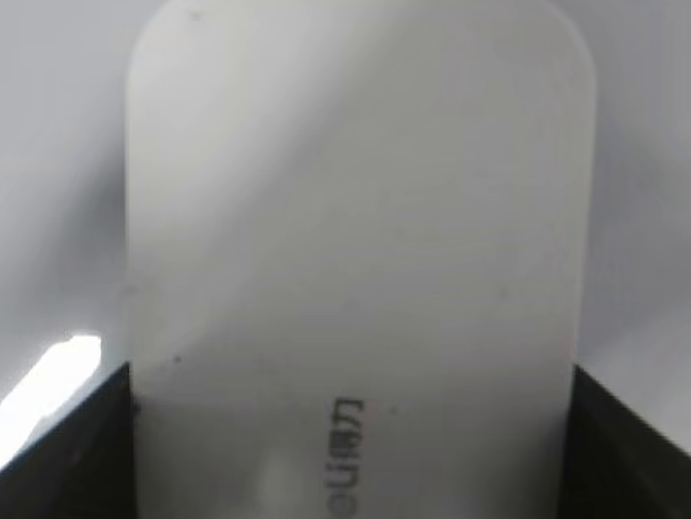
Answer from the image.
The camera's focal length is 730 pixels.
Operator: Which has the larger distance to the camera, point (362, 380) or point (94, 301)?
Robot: Point (94, 301)
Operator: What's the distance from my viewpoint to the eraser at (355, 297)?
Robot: 94 mm
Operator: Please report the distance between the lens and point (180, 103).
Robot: 92 mm
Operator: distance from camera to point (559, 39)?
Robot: 89 mm
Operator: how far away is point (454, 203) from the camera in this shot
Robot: 92 mm
